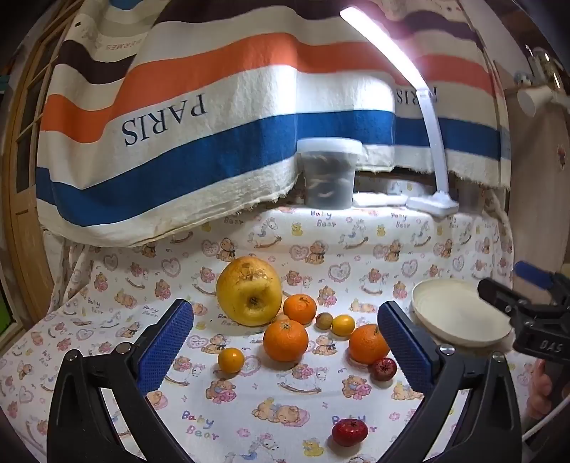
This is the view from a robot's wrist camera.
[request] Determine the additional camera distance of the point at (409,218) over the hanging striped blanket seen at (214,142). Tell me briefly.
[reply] About 6.8 cm further away.
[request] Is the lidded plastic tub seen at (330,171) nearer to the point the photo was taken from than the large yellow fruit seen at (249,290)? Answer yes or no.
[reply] No.
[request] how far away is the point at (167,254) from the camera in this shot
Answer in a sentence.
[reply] I'd estimate 30.7 cm.
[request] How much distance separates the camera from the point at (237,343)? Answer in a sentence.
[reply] The camera is 24.1 cm from the point at (237,343).
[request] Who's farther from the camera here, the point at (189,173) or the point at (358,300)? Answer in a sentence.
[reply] I'd go with the point at (358,300).
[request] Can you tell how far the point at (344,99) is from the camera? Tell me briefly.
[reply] Around 31.9 cm.
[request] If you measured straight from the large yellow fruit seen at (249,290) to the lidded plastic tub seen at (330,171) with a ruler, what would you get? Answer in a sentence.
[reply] They're about 20.0 cm apart.
